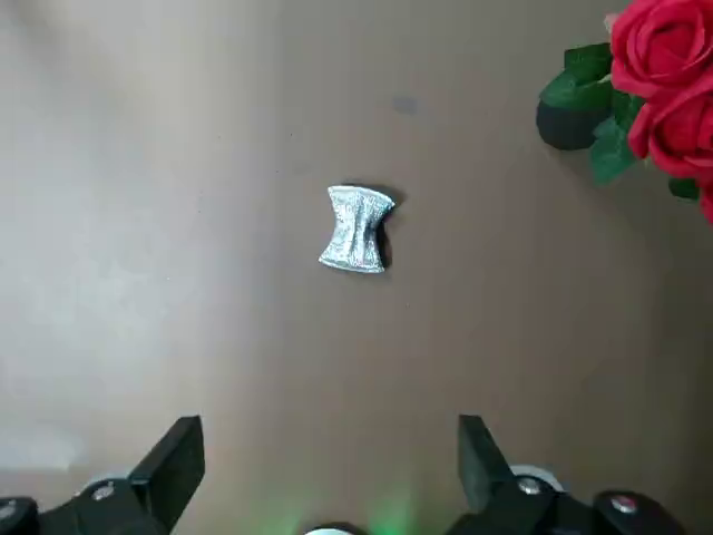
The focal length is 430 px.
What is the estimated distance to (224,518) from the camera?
0.726 meters

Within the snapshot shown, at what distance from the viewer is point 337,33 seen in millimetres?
579

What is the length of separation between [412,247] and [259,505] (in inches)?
19.73

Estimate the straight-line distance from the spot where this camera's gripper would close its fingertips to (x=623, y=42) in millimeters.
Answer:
273

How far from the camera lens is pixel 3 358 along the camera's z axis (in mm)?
686

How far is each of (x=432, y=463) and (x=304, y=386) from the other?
0.795ft

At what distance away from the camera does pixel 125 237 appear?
0.643 m

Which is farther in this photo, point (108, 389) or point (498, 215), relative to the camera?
point (108, 389)

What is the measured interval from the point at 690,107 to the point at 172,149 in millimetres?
594

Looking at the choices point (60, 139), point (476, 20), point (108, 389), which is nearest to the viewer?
point (476, 20)

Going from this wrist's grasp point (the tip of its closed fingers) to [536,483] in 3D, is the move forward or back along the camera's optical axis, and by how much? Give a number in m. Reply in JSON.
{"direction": "back", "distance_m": 0.062}

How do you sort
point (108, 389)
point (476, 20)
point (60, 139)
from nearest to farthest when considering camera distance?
point (476, 20) < point (60, 139) < point (108, 389)

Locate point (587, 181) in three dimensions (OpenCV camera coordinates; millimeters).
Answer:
(323, -124, 602)

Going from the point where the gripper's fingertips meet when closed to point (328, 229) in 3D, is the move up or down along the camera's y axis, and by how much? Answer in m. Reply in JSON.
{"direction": "up", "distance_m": 0.113}

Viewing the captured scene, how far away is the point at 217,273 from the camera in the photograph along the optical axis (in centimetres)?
64.8

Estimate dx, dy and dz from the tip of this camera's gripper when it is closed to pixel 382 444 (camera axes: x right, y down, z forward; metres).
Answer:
(0.048, 0.226, 0.534)

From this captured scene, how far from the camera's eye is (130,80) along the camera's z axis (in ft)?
1.971

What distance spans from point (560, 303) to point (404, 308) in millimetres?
231

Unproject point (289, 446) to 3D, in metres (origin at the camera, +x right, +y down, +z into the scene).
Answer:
(-0.112, 0.287, 0.697)

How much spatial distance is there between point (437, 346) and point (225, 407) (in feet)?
1.147

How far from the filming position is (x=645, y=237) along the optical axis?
0.614 metres

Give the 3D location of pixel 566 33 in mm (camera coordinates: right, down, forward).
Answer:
(277, -313, 568)

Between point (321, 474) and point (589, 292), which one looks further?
point (321, 474)

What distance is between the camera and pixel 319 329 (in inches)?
25.90

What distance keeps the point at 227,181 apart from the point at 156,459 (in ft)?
1.823

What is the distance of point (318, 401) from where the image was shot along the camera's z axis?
2.232 feet
